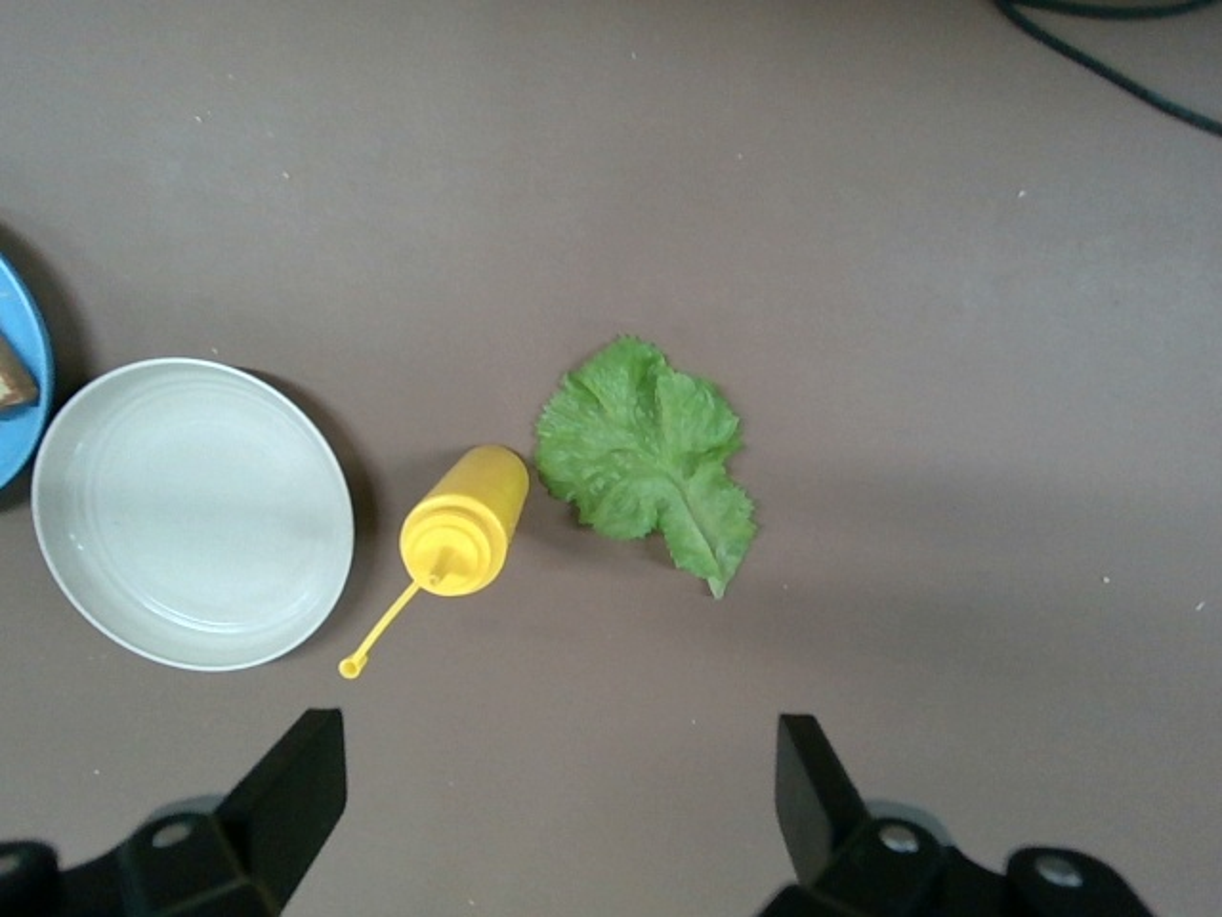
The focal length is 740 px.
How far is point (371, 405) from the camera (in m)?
0.459
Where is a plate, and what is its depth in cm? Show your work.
Position in the image: (193, 505)
Opposite edges: (75, 396), (310, 631)
Size in the image = √((310 - 75)² + (631 - 396)²) = 332 px
Real size ≈ 19.6 cm
Depth = focal length × real size / size in the image = 740 × 19.6 / 332 = 43.7 cm
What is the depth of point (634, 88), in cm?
42.1
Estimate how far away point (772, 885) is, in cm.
52.5
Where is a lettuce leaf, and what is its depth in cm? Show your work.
Position in the image: (638, 438)
Opposite edges: (552, 397), (752, 509)
Size in the image = √((752 - 552)² + (509 - 397)²) = 229 px
Real size ≈ 14.1 cm
Depth = focal length × real size / size in the image = 740 × 14.1 / 229 = 45.6 cm
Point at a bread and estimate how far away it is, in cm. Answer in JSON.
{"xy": [20, 390], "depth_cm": 44.1}
